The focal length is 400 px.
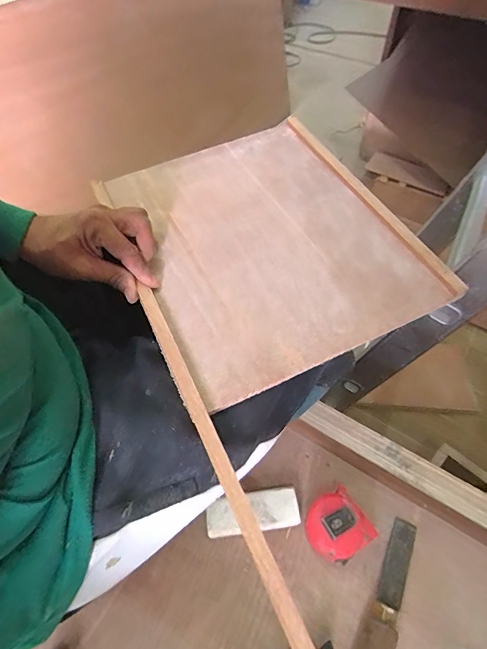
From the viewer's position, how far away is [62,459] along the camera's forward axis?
320 mm

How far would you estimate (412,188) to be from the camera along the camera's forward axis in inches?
48.54

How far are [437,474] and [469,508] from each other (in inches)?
1.68

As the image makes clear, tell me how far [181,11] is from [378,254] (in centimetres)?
130.2

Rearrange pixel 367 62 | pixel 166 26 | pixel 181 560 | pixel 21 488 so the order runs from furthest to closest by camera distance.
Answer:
1. pixel 367 62
2. pixel 166 26
3. pixel 181 560
4. pixel 21 488

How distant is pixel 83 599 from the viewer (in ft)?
1.106

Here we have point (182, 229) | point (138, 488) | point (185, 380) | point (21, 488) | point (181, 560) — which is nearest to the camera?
point (21, 488)

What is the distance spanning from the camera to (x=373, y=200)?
0.501 metres

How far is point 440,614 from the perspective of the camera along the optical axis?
1.325 feet

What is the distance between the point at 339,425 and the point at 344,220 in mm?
251

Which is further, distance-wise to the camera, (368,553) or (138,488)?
(368,553)

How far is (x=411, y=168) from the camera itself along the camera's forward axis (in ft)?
3.912

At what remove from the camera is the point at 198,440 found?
361mm

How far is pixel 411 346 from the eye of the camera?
1.973 feet

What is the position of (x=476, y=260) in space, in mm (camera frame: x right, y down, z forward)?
(263, -73, 451)

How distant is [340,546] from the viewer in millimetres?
406

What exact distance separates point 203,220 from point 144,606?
43.6 centimetres

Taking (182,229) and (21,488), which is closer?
(21,488)

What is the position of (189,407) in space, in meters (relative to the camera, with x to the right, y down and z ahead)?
(-0.050, 0.077, 0.371)

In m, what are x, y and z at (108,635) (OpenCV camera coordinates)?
(-0.133, 0.306, 0.393)

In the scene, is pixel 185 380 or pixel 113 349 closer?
pixel 185 380

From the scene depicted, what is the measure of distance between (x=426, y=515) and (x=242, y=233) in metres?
0.396

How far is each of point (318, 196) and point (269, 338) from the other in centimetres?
22.5
